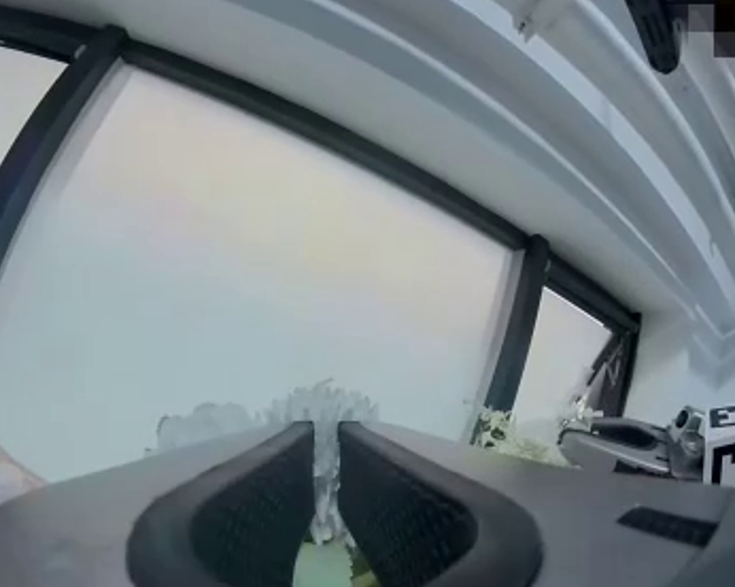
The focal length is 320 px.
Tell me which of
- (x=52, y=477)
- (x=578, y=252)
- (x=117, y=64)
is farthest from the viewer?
(x=578, y=252)

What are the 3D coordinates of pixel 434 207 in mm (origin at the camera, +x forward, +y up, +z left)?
(1085, 294, -235)

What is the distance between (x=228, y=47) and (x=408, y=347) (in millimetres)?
1031

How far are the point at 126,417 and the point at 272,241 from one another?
0.644 metres

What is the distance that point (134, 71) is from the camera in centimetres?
69.3

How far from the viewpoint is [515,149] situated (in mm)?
798

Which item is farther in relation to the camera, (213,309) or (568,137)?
(568,137)

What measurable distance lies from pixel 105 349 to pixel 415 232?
992mm

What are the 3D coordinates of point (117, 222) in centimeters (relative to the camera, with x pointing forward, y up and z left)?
(69.1, 18.6, 66.9)

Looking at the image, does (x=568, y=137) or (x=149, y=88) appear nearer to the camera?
(x=149, y=88)

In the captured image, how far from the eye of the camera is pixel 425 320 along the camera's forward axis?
105.9 cm

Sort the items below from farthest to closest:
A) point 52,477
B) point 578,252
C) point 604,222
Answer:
1. point 578,252
2. point 604,222
3. point 52,477

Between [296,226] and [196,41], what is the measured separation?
0.607 m

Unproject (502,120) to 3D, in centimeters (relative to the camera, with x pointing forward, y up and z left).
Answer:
(79.3, 46.5, -38.4)

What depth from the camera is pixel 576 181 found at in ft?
2.956

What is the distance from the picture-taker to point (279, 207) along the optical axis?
874 millimetres

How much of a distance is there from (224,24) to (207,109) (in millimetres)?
275

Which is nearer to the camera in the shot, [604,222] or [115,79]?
[115,79]

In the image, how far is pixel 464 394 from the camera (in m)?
1.116

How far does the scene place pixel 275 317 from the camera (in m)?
0.864

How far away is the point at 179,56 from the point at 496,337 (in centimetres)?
141.1

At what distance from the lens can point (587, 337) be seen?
148.6cm

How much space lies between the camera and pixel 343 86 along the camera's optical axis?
2.398ft
